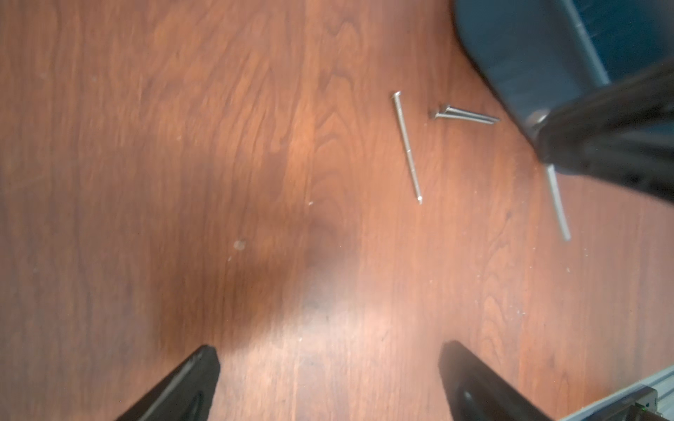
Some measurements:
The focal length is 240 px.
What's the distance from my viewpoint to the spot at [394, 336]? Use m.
Roughly 0.170 m from the viewpoint.
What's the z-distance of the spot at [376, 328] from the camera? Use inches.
The depth is 6.4 in.
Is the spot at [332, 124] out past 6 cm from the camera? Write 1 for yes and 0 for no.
1
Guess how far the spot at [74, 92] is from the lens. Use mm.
The spot at [74, 92] sits about 97 mm away.
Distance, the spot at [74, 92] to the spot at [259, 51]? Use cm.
Around 8.1 cm.
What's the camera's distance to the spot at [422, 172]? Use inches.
7.0 in, roughly.
